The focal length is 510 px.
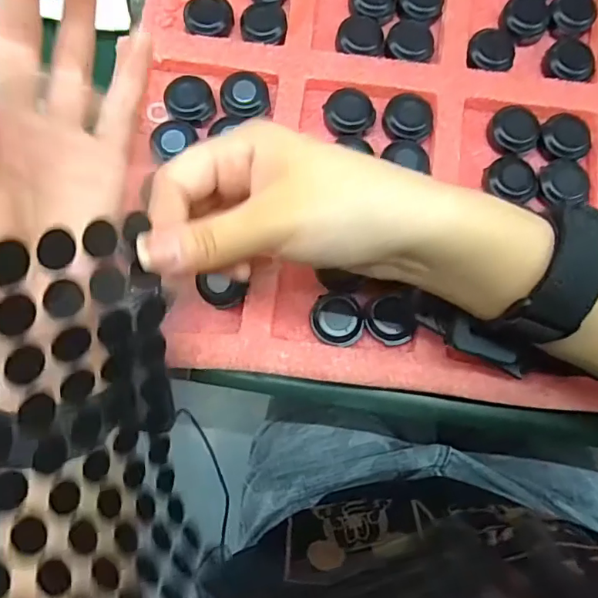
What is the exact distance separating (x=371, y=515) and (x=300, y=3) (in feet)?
1.081

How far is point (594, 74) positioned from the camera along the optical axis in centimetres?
32.0

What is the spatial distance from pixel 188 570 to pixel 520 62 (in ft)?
1.119

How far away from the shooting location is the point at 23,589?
133 millimetres

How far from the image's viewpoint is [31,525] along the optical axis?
0.466 ft

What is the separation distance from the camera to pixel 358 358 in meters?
0.277

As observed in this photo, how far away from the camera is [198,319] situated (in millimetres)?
294

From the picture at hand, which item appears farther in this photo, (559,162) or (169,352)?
(559,162)

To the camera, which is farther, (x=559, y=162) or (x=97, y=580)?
(x=559, y=162)

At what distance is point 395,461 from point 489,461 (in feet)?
0.306

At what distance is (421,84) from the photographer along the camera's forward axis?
314 millimetres

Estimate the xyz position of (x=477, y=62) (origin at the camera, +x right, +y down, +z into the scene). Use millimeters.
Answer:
(111, -148, 319)

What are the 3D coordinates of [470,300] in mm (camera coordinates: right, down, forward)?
(71, 1, 210)

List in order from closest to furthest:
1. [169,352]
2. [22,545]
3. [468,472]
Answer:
[22,545]
[169,352]
[468,472]

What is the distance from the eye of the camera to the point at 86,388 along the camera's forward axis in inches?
6.44

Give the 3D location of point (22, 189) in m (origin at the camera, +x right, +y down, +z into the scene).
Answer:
(-0.099, -0.039, 0.184)

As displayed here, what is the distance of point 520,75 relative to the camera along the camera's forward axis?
0.321 m

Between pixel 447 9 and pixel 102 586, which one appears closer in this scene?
pixel 102 586

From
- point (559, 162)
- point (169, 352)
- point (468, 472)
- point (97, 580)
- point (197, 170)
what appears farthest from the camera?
point (468, 472)

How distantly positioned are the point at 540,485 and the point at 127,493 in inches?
15.34

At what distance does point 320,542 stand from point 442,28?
0.330 metres

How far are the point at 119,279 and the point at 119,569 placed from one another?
95mm

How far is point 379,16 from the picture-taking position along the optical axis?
32.7 cm
